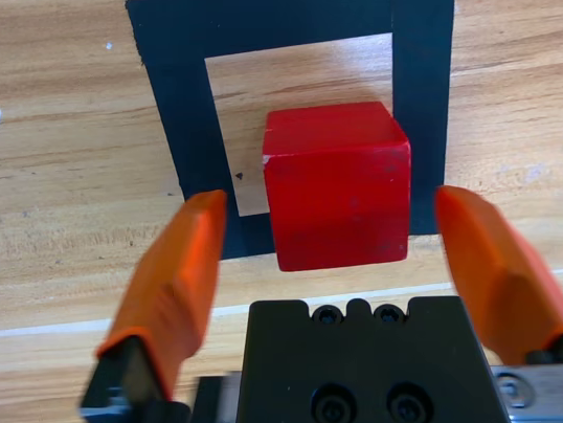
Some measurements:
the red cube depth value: 11.0cm
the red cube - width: 3.9cm
